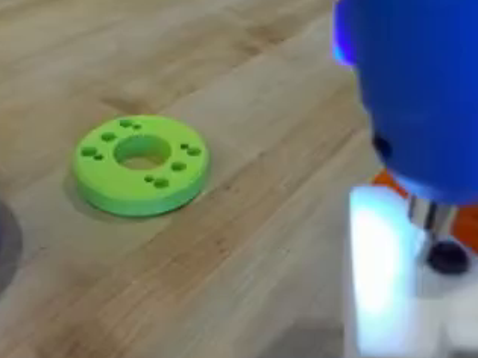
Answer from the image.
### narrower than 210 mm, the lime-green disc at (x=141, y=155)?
Yes

